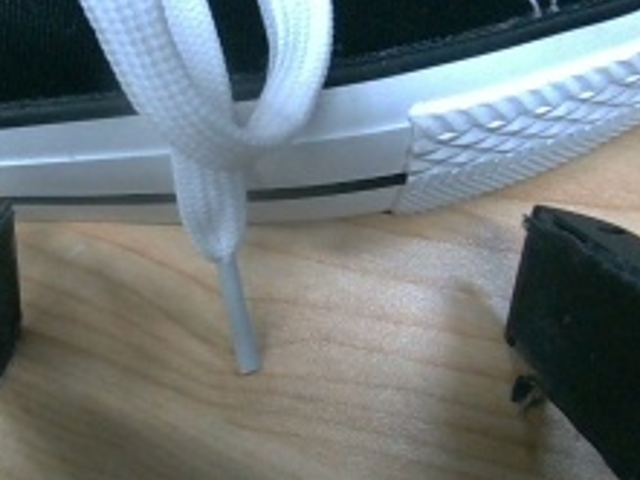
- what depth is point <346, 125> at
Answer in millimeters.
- roughly 87 mm
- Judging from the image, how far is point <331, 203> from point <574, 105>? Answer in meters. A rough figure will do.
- roughly 0.04 m
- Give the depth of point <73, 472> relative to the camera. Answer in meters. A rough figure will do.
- roughly 0.09 m
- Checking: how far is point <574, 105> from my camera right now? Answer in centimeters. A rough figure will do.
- roughly 10 cm
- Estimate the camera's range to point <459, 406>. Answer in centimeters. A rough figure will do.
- roughly 10 cm
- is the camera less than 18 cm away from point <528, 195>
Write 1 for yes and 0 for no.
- 1
